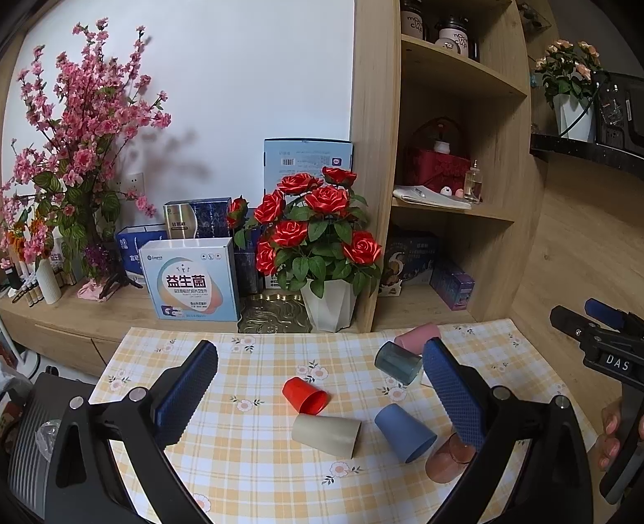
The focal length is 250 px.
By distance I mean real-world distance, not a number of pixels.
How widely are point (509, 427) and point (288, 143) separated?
0.788 metres

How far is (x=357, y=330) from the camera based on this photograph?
27.40 inches

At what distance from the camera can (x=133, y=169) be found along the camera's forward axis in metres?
0.729

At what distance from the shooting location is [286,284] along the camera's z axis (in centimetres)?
56.5

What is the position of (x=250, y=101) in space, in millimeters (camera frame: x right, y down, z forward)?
(-234, -535, 704)

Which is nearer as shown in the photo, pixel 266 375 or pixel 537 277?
pixel 266 375

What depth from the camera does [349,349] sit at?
59.2 centimetres

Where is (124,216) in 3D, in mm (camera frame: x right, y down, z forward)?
(-804, -190, 799)

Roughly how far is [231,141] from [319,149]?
0.306 metres

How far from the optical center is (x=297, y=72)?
0.676 metres

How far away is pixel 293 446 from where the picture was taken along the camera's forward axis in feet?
1.153

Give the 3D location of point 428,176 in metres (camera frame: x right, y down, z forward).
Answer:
(0.328, -0.264, 0.705)

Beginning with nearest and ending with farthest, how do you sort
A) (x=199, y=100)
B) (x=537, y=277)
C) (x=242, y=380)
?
(x=242, y=380)
(x=537, y=277)
(x=199, y=100)

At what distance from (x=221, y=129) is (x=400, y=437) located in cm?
95.8

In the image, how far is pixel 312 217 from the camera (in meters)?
0.468

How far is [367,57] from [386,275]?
684 millimetres

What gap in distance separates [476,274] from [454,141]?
0.478 meters

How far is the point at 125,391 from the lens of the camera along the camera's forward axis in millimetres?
377

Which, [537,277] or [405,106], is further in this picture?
[405,106]

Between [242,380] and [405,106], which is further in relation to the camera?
[405,106]

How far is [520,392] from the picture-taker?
0.420 metres

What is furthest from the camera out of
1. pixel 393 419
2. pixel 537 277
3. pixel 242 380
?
pixel 537 277

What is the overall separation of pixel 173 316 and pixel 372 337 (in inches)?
23.11
